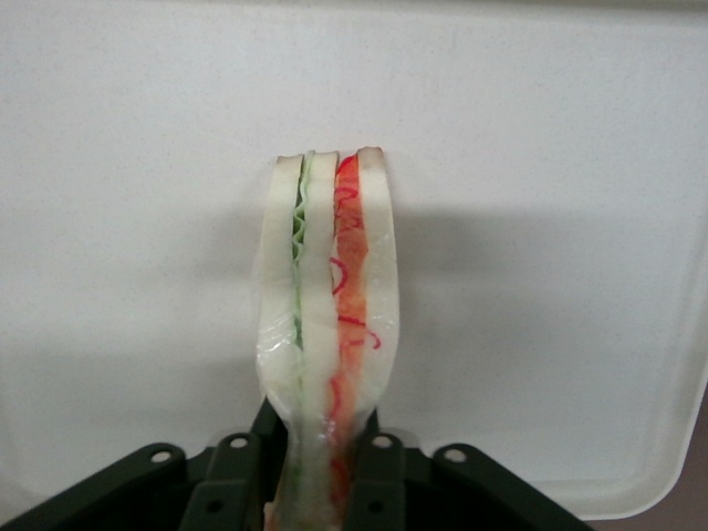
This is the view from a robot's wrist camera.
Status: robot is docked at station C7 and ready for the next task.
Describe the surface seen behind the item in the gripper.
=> It is a plain, whitish tray with a rounded corner.
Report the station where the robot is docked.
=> The robot is docked at station C7.
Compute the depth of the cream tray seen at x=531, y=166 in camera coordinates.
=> About 19 centimetres.
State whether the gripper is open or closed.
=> Closed around the sandwich
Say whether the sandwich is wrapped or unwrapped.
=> The sandwich is wrapped in clear plastic.
